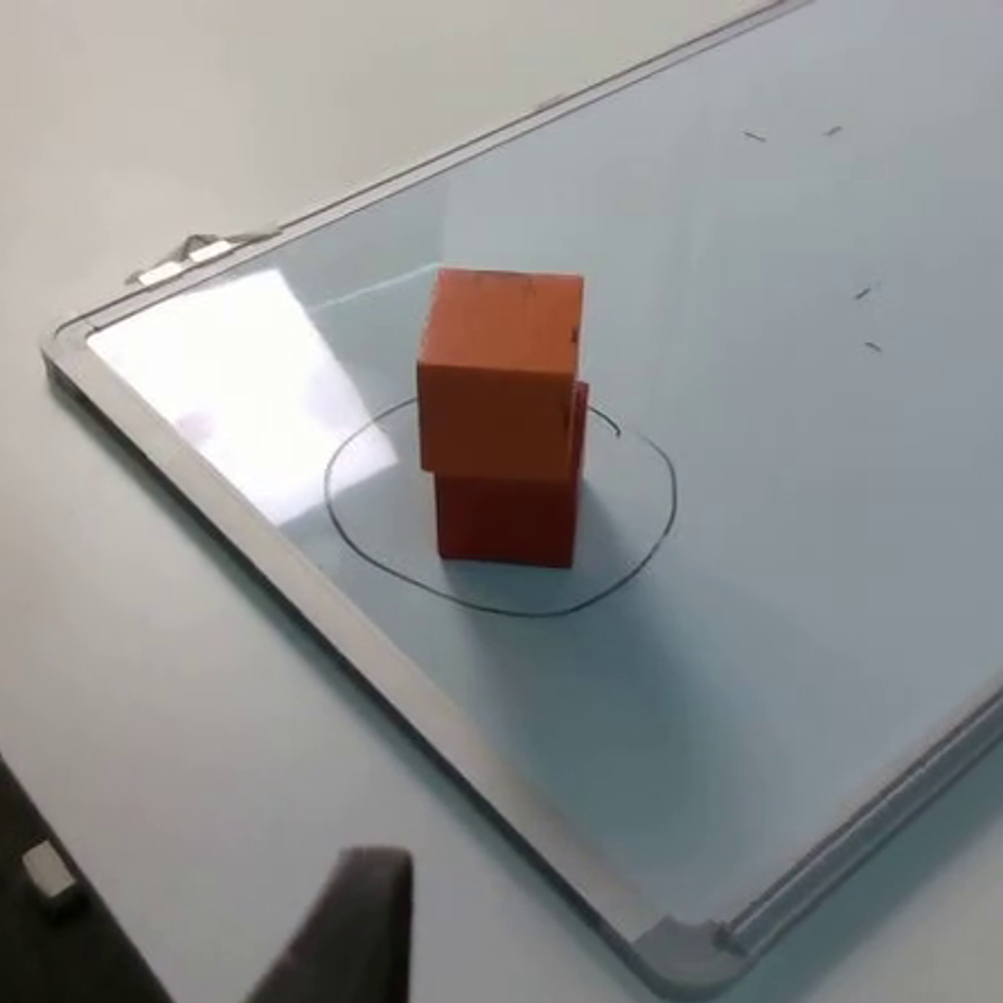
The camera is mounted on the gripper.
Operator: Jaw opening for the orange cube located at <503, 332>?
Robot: 0.050 meters.
